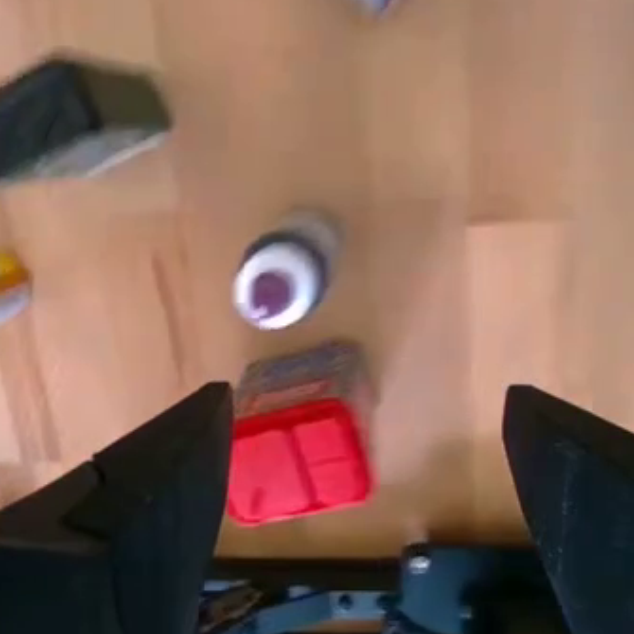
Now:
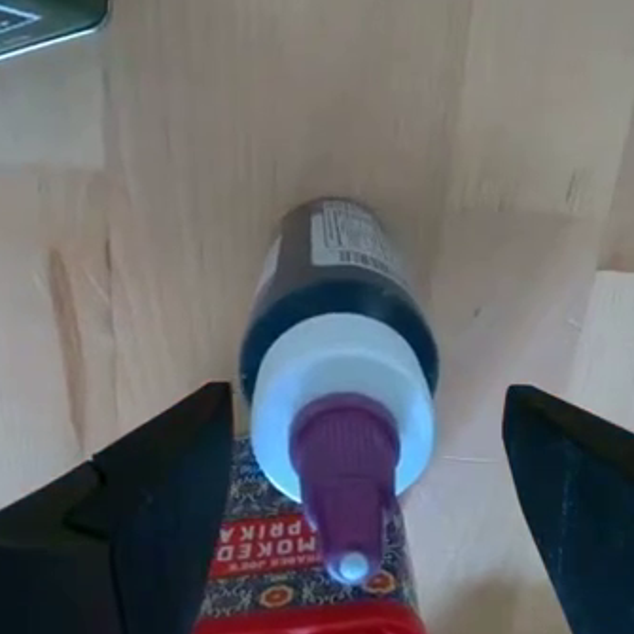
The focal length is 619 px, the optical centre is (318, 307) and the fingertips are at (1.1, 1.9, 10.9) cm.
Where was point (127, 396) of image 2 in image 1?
[203, 341]
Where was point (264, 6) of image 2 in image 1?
[250, 106]
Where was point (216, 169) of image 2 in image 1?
[238, 200]
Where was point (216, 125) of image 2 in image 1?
[234, 175]
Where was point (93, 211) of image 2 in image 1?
[175, 234]
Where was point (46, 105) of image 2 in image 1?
[144, 177]
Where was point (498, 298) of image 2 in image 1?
[410, 253]
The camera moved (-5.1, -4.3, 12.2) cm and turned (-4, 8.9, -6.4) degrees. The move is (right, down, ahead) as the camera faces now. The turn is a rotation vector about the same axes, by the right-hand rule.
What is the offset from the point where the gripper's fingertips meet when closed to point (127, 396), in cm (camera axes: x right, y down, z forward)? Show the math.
Match in image 1: (203, 341)
Lens distortion: small
With the camera's turn undone = (203, 341) rotated by (4, -8.9, 6.4) degrees = (99, 279)
Disparity in y = 279 − 396 = -117 px
Pixels from centre = 279 − 307 = -28 px
Depth = (focal length × move down − pixels from centre × move ahead) ÷ disparity = (619 × (-4.3) − (-28) × 12.2) ÷ (-117) = (-2661.7 − (-341.6)) ÷ (-117) = -2320.1 ÷ (-117) = 19.8 cm
Right of the camera = (x − centre x) × depth ÷ focal length = (127 − 318) × 19.8 ÷ 619 = -6.1 cm
Down from the camera = (y − centre y) × depth ÷ focal length = (396 − 307) × 19.8 ÷ 619 = 2.8 cm
Offset = (right, down, depth) − fingertips = (-6.1, 2.8, 19.8) − (1.1, 1.9, 10.9) = (-7.2, 0.9, 8.9) cm
Would the fingertips close on that exact spot? no
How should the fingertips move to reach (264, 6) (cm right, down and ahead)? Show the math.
Match in image 1: (250, 106)
Lens distortion: small
With the camera's turn undone = (250, 106) rotated by (4, -8.9, 6.4) degrees = (174, 38)
Disparity in x = 174 − 264 = -90 px
Pixels from centre = 174 − 318 = -144 px
Depth = (focal length × move right − pixels from centre × move ahead) ÷ disparity = (619 × (-5.1) − (-144) × 12.2) ÷ (-90) = (-3156.9 − (-1756.8)) ÷ (-90) = -1400.1 ÷ (-90) = 15.6 cm
Right of the camera = (x − centre x) × depth ÷ focal length = (264 − 318) × 15.6 ÷ 619 = -1.4 cm
Down from the camera = (y − centre y) × depth ÷ focal length = (6 − 307) × 15.6 ÷ 619 = -7.6 cm
Offset = (right, down, depth) − fingertips = (-1.4, -7.6, 15.6) − (1.1, 1.9, 10.9) = (-2.5, -9.5, 4.7) cm
Would the fingertips close on that exact spot? no
